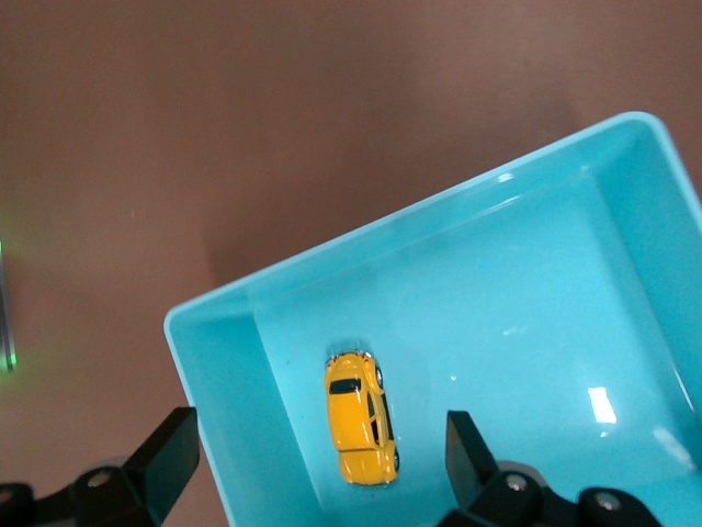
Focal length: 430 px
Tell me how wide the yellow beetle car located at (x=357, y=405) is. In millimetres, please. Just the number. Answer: 46
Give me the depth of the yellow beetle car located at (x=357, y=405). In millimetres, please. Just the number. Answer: 320
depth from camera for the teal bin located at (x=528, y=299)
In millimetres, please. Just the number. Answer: 309
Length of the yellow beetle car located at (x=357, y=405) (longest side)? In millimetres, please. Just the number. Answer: 104
